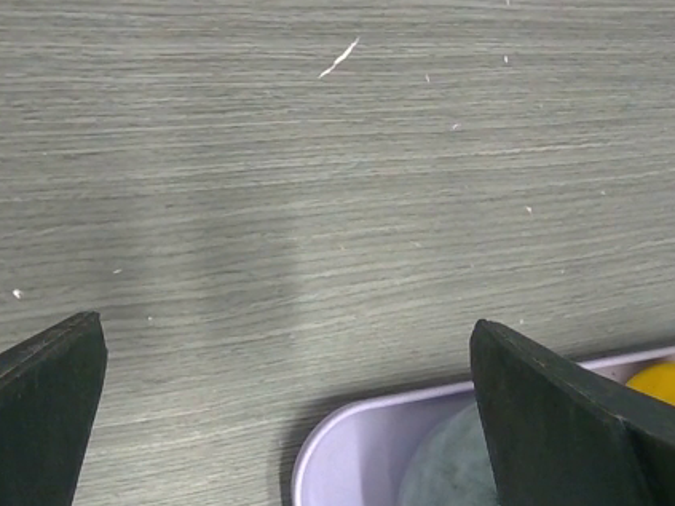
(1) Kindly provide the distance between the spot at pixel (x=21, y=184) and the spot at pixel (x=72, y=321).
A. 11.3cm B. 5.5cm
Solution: A
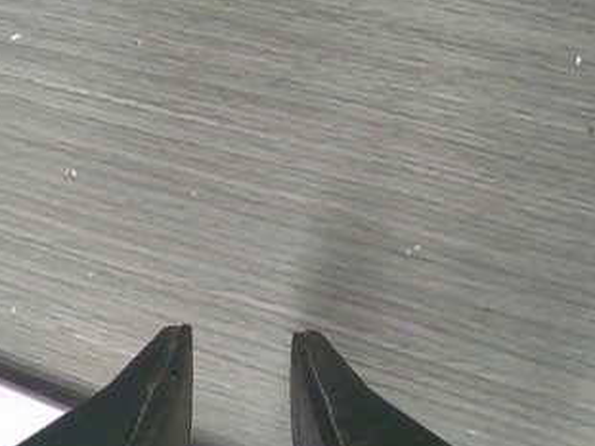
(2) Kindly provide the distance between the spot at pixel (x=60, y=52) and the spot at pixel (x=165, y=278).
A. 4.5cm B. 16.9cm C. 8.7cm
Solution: C
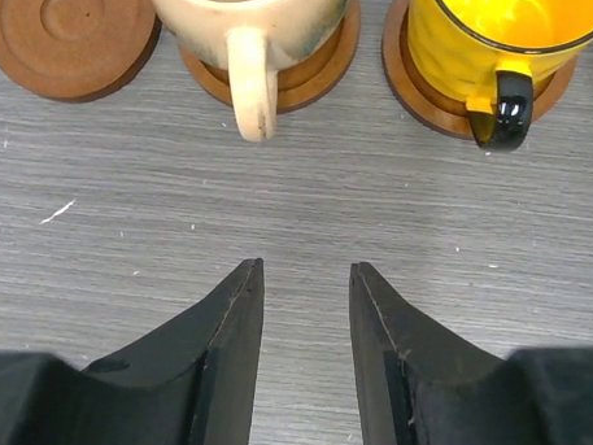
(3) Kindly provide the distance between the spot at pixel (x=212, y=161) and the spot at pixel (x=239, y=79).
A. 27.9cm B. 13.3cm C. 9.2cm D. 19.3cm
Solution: C
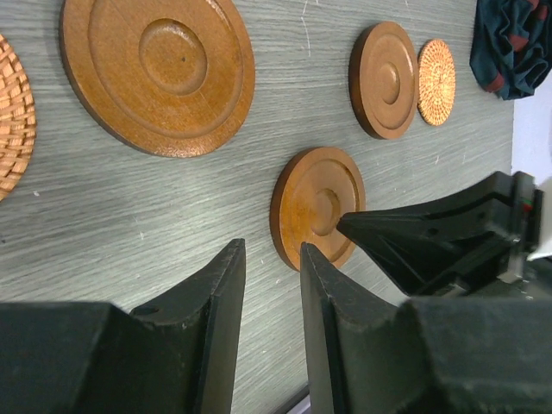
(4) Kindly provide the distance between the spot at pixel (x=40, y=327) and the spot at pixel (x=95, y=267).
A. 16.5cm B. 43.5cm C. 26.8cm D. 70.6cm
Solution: A
